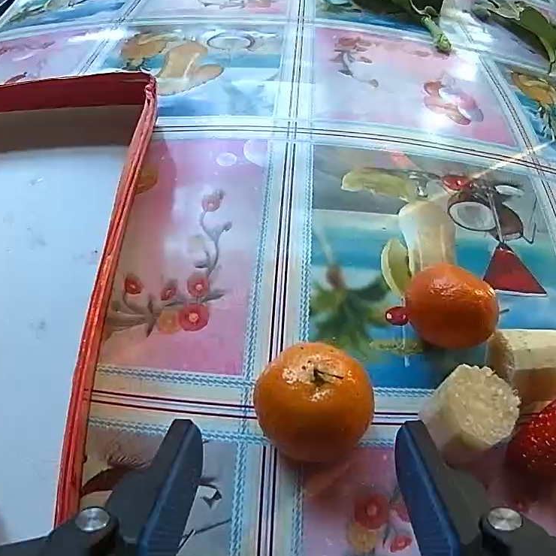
The horizontal direction the red tray at <108, 252> must move in the image to reach the strawberry at <553, 440> is right.
Considering only the image's vertical axis, the way the red tray at <108, 252> lies from the strawberry at <553, 440> is up.
Horizontal move in the image needed to bring the mandarin to the red tray at <108, 252>: left.
the on-screen vertical direction for getting the red tray at <108, 252> to the mandarin is down
